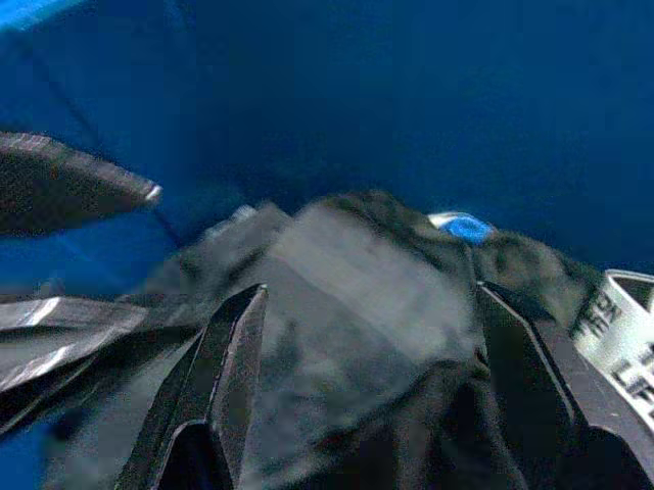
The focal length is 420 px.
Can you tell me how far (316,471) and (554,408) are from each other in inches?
4.23

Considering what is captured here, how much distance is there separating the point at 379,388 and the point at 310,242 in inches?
2.99

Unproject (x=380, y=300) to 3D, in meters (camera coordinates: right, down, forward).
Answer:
(0.025, 0.027, 0.189)

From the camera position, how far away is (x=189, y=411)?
2.61 inches

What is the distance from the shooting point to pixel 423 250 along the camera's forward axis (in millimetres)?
211

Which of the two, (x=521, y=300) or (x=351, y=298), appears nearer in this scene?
(x=521, y=300)

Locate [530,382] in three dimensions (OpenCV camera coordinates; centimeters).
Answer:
(4.0, 2.7, 7.9)

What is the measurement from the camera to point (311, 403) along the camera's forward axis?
165 millimetres

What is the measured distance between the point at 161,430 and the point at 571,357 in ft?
0.24

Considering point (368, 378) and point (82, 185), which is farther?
point (368, 378)

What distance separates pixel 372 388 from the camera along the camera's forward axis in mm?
169

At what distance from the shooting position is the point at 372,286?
193 millimetres

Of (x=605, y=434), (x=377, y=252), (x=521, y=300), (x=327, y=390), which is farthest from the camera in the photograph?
(x=377, y=252)

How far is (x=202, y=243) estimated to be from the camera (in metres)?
0.21

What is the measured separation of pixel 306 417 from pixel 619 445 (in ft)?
0.39

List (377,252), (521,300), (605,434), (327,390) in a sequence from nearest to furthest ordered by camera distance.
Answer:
(605,434)
(521,300)
(327,390)
(377,252)

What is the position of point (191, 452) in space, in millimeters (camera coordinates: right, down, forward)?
(-22, 34, 67)

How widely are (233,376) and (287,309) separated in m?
0.11

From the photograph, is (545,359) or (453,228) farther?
(453,228)

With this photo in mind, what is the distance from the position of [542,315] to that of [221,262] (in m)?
0.16

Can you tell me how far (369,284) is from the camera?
0.636ft

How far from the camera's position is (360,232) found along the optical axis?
0.21 meters

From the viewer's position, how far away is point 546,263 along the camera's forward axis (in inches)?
8.13
